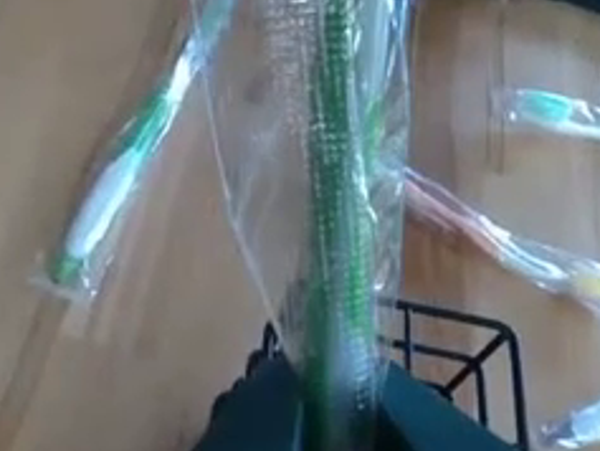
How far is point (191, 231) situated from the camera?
0.365m

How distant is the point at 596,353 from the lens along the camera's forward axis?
39.1cm

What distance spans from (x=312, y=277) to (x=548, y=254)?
0.346 m

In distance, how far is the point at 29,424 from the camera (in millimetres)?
294

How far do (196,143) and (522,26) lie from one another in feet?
0.808

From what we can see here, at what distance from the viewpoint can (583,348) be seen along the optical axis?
0.390 m

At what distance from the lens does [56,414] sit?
300 millimetres

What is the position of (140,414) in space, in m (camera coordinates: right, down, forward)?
(-0.061, 0.072, 0.309)

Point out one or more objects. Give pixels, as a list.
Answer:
- clear plastic wrapper (325, 122)

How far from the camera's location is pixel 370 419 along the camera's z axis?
90mm

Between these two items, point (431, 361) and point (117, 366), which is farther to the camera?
point (431, 361)

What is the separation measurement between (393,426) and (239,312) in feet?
0.876

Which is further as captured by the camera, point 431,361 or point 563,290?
point 563,290

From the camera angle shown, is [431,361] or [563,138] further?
[563,138]

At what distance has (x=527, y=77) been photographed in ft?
1.639

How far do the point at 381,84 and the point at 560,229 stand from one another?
1.203 feet

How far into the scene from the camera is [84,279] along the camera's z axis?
0.336 metres

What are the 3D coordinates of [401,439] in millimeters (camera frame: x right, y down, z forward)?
(10, 21, 80)
